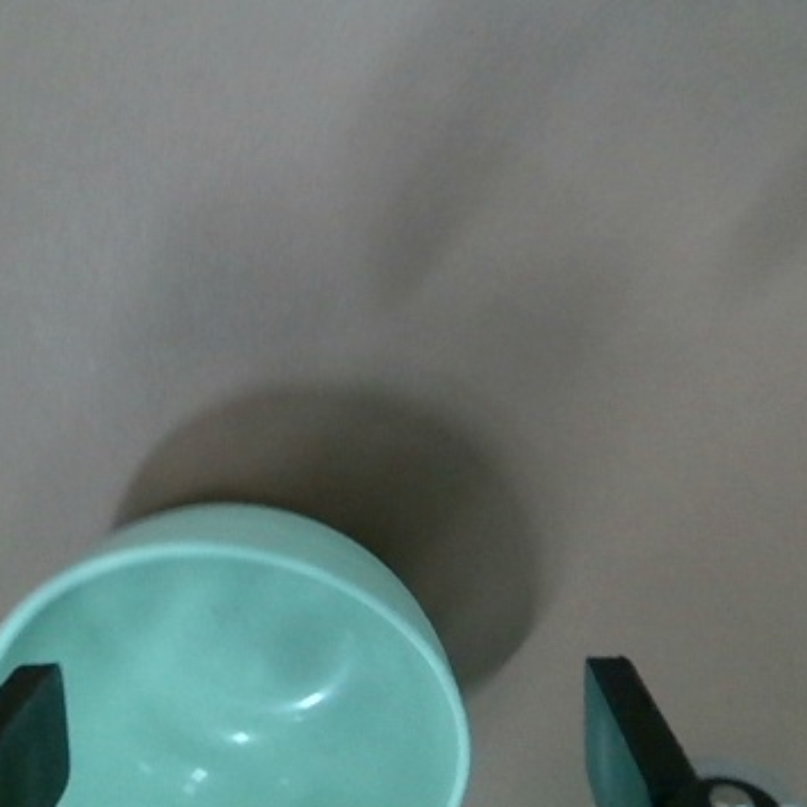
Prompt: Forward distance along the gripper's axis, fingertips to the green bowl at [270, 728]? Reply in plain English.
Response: The approach depth from the fingertips to the green bowl at [270, 728] is about 10.8 centimetres.

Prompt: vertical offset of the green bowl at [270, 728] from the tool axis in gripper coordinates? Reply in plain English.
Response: For the arm to point straight at the green bowl at [270, 728], its up/down shift in the tool frame is 7.3 centimetres down.

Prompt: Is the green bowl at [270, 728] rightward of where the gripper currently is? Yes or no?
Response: no

